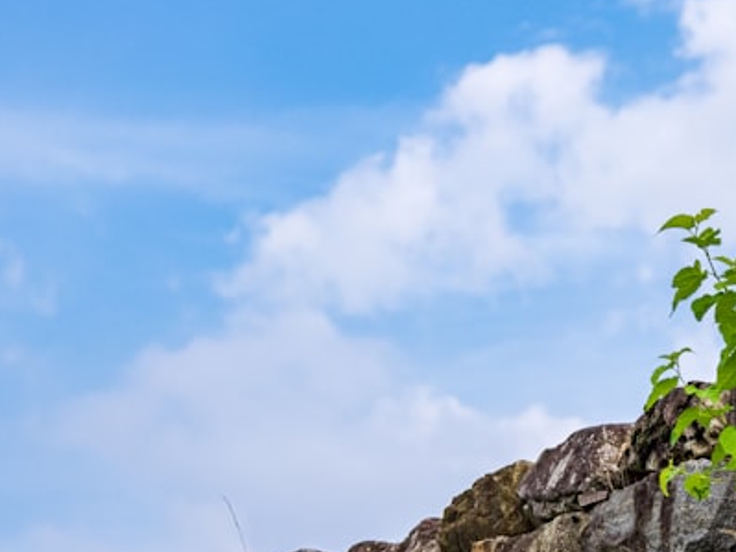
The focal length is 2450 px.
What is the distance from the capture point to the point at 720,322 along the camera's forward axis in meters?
7.38

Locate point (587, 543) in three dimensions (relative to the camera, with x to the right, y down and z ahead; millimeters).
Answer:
(764, 933, 8501)

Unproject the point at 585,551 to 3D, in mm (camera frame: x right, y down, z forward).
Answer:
(759, 959, 8509)

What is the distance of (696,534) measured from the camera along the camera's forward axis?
7.99m

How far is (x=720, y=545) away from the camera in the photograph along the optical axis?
7.89 m

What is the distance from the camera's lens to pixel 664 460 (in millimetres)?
8284

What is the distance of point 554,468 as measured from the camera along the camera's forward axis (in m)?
8.89

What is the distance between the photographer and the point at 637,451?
8.44 metres

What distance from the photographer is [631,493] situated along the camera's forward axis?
8.35 metres

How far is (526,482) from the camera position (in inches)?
356

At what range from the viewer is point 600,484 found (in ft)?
28.2

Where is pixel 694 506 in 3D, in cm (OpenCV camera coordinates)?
(108, 76, 804)
